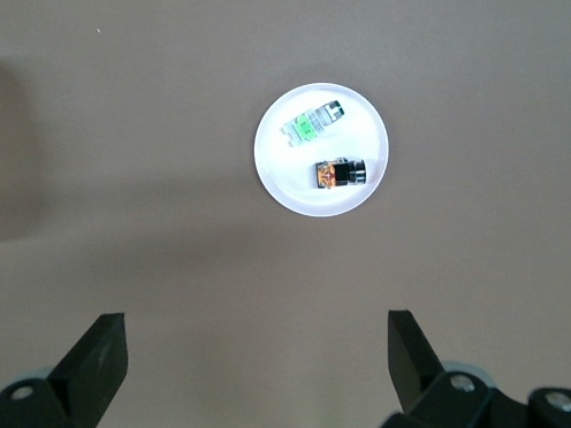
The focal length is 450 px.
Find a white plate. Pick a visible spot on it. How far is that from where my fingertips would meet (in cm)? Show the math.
Where the fingertips would meet: at (256, 320), depth ≈ 16.4 cm
White plate: at (358, 136), depth ≈ 62.0 cm
Ahead = object depth − fingertip depth = 62.0 − 16.4 = 45.6 cm
Right of the fingertips ≈ 11.2 cm
Down from the fingertips ≈ -9.0 cm
Total distance = √(ahead² + right² + down²) = √(45.6² + 11.2² + (-9.0)²) = 47.8 cm
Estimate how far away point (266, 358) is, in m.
0.66
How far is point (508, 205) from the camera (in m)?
0.64
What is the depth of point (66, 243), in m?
0.64
